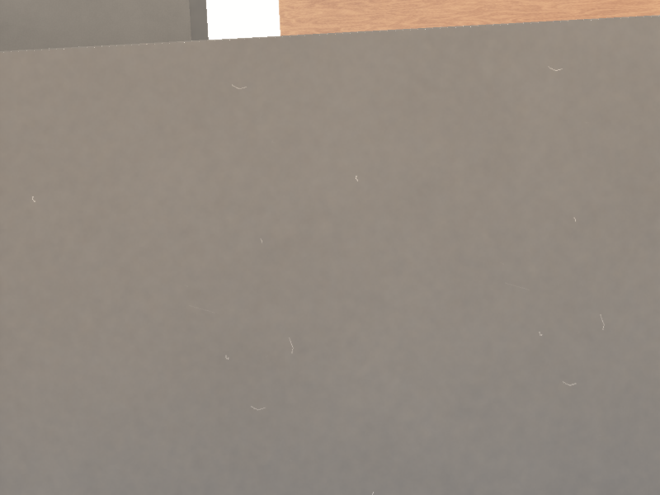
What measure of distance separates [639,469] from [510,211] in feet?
0.314

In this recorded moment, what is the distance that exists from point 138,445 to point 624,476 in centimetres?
15.9

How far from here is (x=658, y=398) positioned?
0.745 meters

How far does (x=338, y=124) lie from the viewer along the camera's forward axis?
0.721 meters

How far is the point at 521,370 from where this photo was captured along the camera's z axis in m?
0.737

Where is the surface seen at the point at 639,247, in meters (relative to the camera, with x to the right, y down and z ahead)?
(0.100, 0.000, 0.739)

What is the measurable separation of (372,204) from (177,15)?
1.584 feet

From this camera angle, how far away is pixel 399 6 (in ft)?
18.469

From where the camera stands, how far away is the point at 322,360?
727 millimetres

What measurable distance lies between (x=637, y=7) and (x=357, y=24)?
3.680ft

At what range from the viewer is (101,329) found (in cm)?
71.5

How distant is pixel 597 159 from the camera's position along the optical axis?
2.410 ft

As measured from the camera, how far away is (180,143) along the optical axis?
714mm

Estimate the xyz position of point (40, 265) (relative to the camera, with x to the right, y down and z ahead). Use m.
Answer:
(-0.090, 0.006, 0.710)

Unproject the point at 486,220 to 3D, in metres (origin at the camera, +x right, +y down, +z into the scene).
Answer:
(0.050, -0.009, 0.731)

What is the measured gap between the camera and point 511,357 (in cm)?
73.6

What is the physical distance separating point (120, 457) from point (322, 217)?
0.325 feet

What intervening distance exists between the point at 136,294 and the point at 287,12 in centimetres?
542.0
